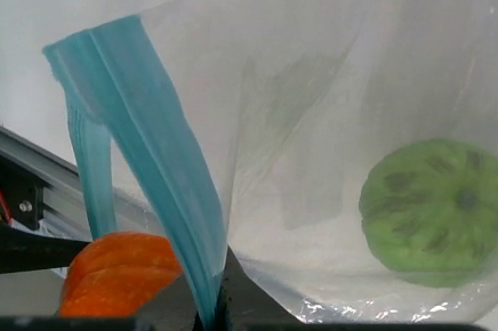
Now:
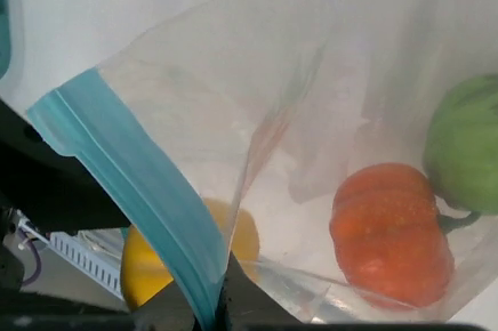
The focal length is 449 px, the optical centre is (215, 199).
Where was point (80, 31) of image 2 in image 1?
[31, 9]
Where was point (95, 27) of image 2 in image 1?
[47, 6]
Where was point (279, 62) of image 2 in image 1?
[247, 44]
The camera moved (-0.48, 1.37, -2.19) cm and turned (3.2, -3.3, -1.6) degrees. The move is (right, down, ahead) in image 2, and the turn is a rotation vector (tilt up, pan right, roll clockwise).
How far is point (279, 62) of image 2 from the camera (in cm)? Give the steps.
Same point in image 1: (247, 44)
Lens distortion: small
With the camera's turn undone = (247, 44) rotated by (-3.2, 3.3, 1.6) degrees = (276, 72)
Disparity in y = 72 - 62 = 10 px
Pixels from centre = 72 - 199 = -127 px
Depth = (focal length · move down - pixels from centre · move ahead) / disparity = (449 · 1.37 - (-127) · (-2.19)) / 10 = (615.13 - 278.13) / 10 = 337 / 10 = 33.7 cm
